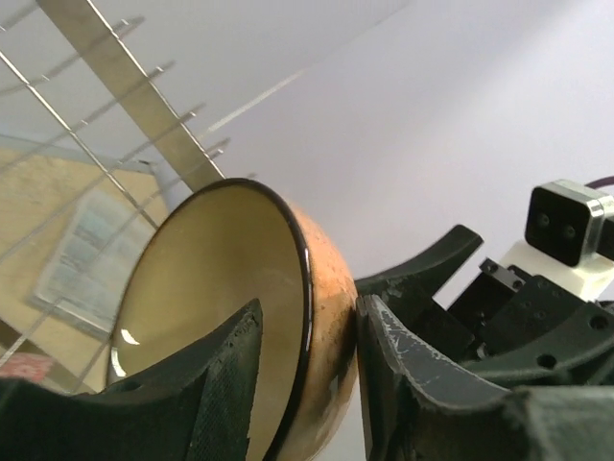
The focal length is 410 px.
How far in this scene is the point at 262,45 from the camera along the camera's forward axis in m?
0.676

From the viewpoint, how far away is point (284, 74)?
2.567ft

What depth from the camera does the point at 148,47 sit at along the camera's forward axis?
58.0 centimetres

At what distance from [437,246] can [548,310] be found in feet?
0.252

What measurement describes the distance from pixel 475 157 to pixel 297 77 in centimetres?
36.6

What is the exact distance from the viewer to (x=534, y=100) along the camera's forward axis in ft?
2.129

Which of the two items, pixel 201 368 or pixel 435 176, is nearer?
pixel 201 368

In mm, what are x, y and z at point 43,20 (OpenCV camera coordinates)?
(-293, -234, 481)

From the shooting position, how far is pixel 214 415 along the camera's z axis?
88 millimetres

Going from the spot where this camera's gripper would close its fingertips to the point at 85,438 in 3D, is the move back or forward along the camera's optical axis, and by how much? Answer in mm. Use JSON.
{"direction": "back", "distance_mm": 100}

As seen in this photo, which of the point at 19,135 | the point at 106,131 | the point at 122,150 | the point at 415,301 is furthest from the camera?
the point at 122,150

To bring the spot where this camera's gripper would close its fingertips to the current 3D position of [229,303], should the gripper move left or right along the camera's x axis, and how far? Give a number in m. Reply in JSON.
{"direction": "left", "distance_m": 0.038}

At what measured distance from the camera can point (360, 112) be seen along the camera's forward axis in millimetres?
745

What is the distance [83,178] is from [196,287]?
23.82 inches

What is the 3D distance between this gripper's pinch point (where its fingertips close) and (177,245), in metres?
0.080

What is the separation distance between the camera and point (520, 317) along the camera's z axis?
22.1 centimetres

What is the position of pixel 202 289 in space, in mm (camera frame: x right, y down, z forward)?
(-48, 27, 194)

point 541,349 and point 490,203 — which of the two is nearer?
point 541,349

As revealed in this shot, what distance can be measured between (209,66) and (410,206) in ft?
1.317

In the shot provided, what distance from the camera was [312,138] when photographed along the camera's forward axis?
77.7 cm

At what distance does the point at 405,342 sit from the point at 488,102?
682 millimetres

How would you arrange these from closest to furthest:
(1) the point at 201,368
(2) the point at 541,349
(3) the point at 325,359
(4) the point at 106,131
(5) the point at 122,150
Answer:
(1) the point at 201,368
(3) the point at 325,359
(2) the point at 541,349
(4) the point at 106,131
(5) the point at 122,150

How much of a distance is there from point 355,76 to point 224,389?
737mm

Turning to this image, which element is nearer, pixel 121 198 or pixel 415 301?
pixel 415 301

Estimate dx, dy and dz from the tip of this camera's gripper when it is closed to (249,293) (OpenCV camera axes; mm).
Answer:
(-28, 1, 36)

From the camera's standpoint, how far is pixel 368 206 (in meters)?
0.734

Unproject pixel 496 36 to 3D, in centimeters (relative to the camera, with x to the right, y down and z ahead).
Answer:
(32.0, -32.8, 67.2)
